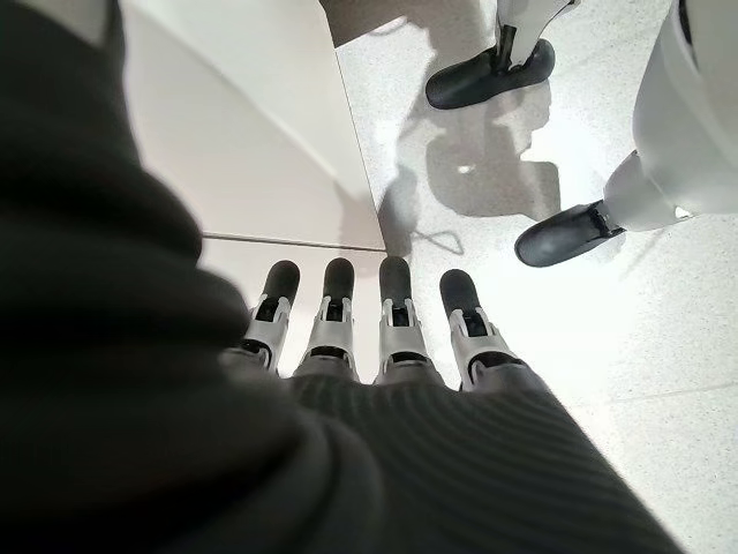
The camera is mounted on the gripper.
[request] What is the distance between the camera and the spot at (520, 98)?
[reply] 48.1 centimetres
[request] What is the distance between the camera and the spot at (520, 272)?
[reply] 49.3 centimetres
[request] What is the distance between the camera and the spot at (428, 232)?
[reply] 53.5 centimetres
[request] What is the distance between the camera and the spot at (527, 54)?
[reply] 42.7 centimetres
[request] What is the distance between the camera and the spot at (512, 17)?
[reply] 35.7 centimetres
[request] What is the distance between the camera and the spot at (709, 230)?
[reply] 40.9 centimetres
